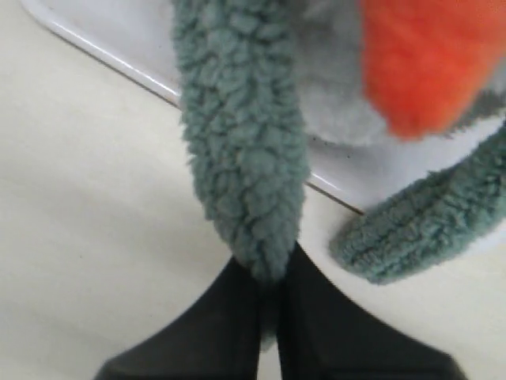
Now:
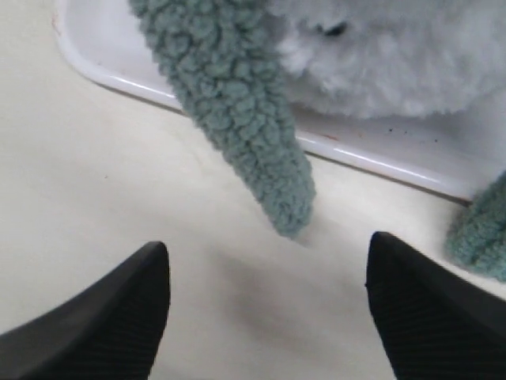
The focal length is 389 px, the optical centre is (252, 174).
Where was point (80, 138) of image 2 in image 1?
[56, 221]
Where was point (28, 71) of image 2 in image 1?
out of view
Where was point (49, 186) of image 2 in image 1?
[22, 273]
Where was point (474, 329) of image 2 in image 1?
on the gripper
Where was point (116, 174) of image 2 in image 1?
[98, 258]
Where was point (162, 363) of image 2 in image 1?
out of view
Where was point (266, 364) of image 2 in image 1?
out of view
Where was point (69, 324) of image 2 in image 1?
on the gripper
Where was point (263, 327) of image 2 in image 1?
out of view
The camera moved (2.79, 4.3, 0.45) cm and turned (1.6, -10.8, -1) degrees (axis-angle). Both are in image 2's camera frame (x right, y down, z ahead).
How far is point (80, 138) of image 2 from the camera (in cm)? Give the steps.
Same point in image 1: (56, 221)
Lens distortion: small
Without the rotation = (56, 221) rotated by (-1.6, 10.8, 1) degrees = (140, 226)
Shift in y = 226 − 138 = 88 px
Pixels from centre = 226 − 174 = 52 px
Depth = (focal length × move down − pixels from centre × move ahead) ÷ shift = (389 × 4.3 − 52 × 0.45) ÷ 88 = (1672.7 − 23.4) ÷ 88 = 1649.3 ÷ 88 = 18.7 cm
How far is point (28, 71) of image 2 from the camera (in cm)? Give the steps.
Same point in image 1: out of view, so can't triangulate
Depth ≈ 19.4 cm
